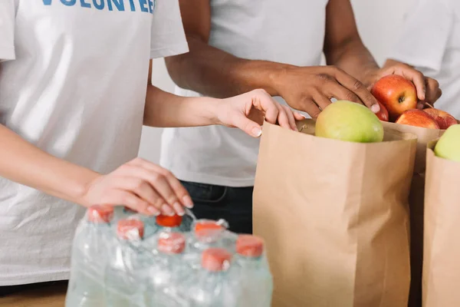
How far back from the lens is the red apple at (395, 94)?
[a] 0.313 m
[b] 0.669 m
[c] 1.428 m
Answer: c
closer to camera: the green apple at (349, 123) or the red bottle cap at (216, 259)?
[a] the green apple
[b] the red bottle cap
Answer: b
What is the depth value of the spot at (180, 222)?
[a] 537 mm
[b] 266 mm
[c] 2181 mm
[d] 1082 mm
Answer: d
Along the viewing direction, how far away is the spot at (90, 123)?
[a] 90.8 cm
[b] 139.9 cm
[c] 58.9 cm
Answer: b
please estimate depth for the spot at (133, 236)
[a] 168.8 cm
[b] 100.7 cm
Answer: b
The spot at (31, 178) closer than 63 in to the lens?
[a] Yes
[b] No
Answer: a
